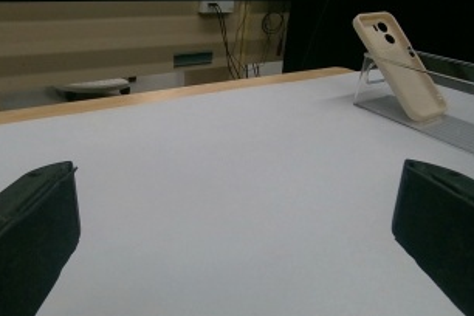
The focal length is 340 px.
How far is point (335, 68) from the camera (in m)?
0.726
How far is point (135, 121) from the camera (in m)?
0.402
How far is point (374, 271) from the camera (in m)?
0.215
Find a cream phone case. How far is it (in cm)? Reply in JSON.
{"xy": [420, 98], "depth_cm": 44.7}
